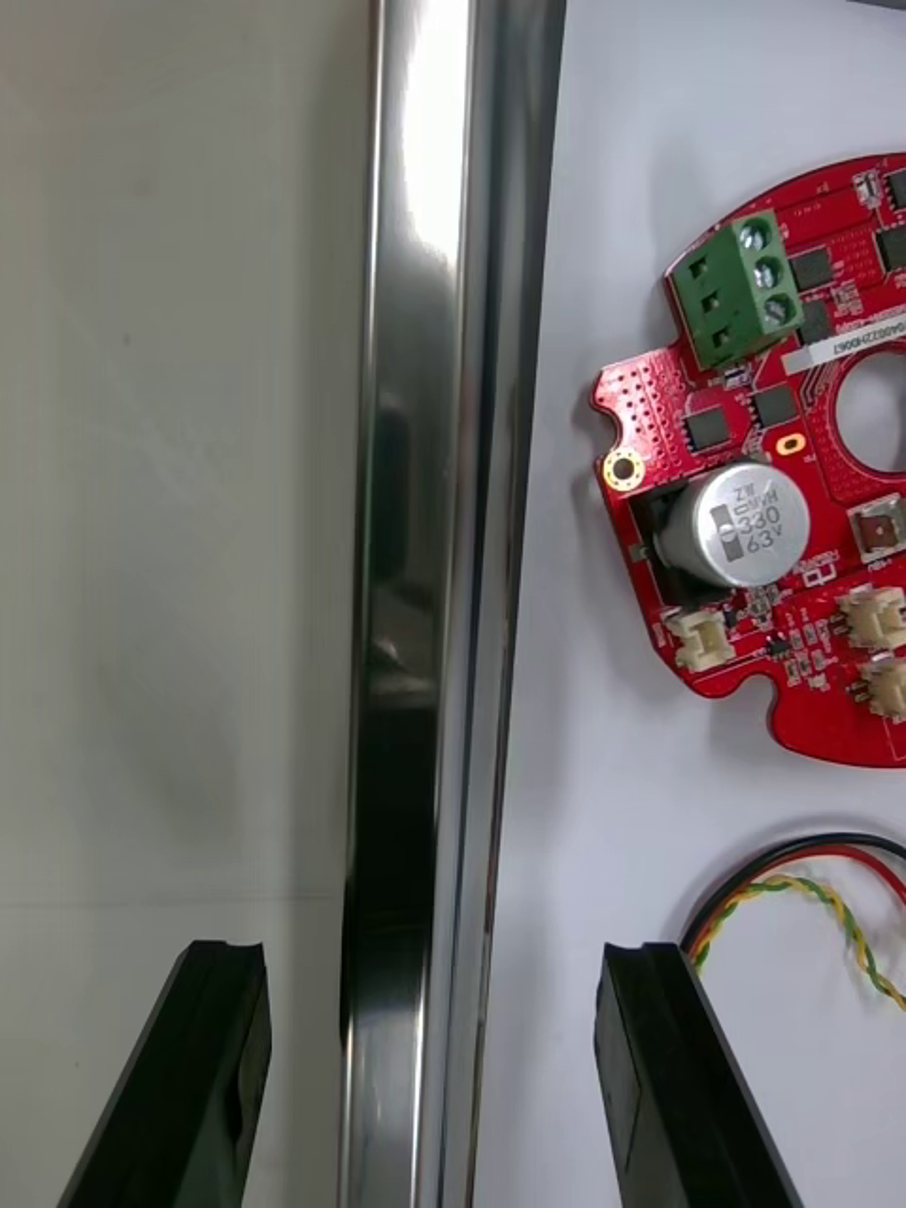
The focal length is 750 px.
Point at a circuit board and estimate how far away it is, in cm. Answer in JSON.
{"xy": [835, 644], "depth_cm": 11.1}
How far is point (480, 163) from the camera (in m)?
0.080
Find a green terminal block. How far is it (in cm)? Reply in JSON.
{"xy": [744, 287], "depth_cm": 9.5}
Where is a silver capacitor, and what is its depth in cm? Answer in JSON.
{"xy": [740, 521], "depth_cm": 9.2}
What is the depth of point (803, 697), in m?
0.111
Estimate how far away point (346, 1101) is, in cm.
9.8
